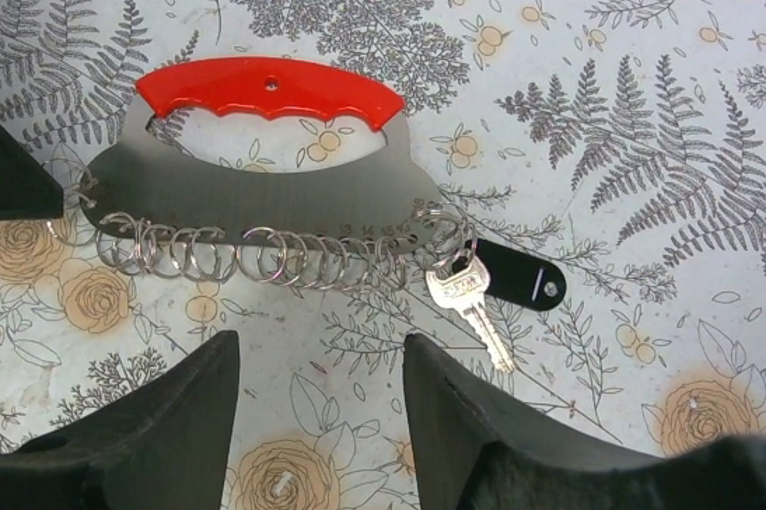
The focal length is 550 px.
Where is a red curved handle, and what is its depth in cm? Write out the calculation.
Location: (259, 84)
Endpoints: (138, 82), (402, 98)
Size in pixels = √((402 - 138)² + (98 - 82)²) = 264 px
Physical size ≈ 11.6 cm
Depth = focal length × physical size / size in pixels = 550 × 11.6 / 264 = 24.2 cm
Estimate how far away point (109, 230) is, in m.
0.223
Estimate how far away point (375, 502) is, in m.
0.206
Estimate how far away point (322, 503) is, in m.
0.205
